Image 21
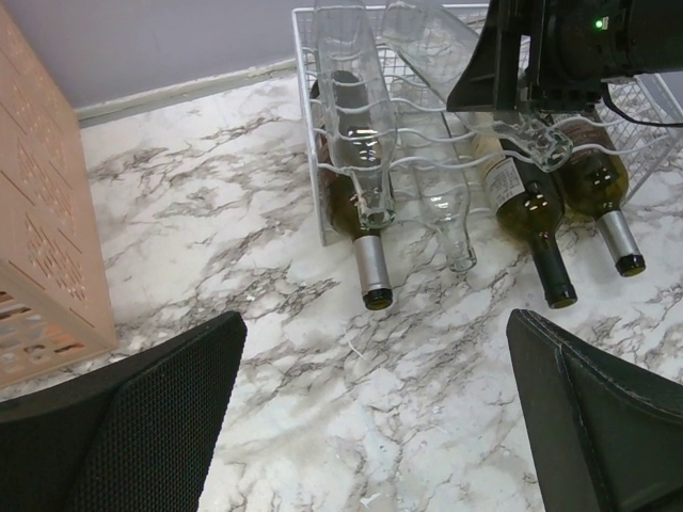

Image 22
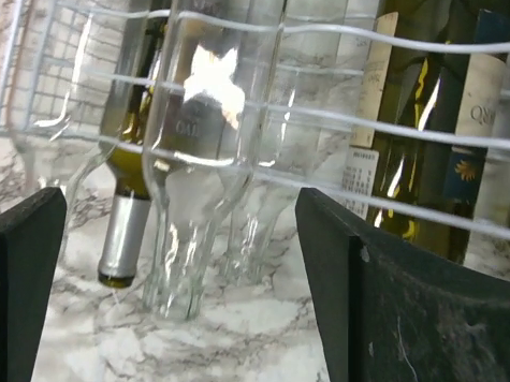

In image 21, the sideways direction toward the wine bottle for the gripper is right.
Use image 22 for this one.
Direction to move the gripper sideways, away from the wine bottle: right.
